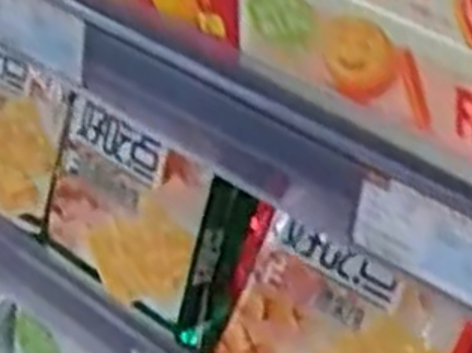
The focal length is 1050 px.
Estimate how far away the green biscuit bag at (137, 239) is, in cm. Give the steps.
Opposite edges: (75, 95), (207, 351)
True size ≈ 17.0 cm
Apparent size = √((207 - 75)² + (351 - 95)²) = 288 px
Distance from the camera = focal length · true size / apparent size = 1050 · 17.0 / 288 = 62.0 cm
